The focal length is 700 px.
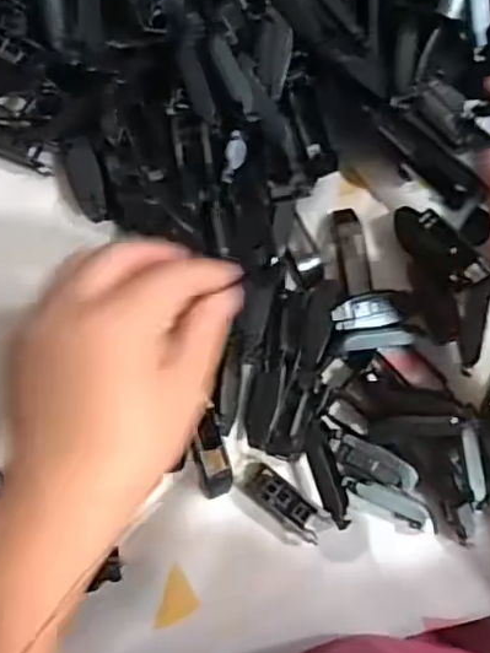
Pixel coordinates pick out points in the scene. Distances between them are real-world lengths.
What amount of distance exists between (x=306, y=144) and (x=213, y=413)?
0.501ft

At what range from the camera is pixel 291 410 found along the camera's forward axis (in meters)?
0.368

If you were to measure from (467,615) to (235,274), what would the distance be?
221mm

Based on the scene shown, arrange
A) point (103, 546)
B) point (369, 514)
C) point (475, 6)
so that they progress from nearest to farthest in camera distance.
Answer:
1. point (103, 546)
2. point (475, 6)
3. point (369, 514)

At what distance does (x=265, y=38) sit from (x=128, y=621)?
304 millimetres

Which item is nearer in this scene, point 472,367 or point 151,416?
point 151,416

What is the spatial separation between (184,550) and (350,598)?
9.1 centimetres

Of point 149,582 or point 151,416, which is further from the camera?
point 149,582

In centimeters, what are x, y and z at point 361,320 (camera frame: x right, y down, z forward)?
(6.3, -0.3, 37.1)

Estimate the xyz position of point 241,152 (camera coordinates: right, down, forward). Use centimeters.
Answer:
(-0.2, -9.1, 36.8)

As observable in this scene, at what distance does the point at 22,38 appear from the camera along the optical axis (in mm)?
375

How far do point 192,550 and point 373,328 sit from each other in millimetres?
152

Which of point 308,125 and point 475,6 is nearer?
point 475,6

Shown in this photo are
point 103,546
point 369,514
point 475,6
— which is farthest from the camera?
point 369,514

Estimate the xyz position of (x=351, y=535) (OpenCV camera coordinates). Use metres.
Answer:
(0.058, 0.113, 0.374)

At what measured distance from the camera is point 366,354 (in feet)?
1.241

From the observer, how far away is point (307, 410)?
0.369 metres

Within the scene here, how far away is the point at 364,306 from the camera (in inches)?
14.61

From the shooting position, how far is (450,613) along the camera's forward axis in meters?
0.363

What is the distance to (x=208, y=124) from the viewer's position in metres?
0.350

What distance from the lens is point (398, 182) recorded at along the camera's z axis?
390 mm

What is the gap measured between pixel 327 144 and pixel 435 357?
0.436 feet

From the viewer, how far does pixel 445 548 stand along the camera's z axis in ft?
1.218
